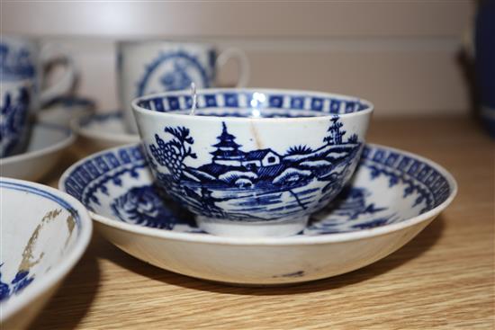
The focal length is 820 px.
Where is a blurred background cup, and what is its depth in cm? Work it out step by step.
Position in the image: (170, 69)
Edge pixels: (117, 78), (247, 57)
Size in pixels = sqrt((247 - 117)^2 + (78 - 57)^2) = 132 px
Actual size ≈ 6.9 cm
Distance = focal length * actual size / size in pixels = 820 * 6.9 / 132 = 42.9 cm
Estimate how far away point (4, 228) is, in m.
0.27
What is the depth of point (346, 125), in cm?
27.7
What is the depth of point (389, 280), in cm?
28.4
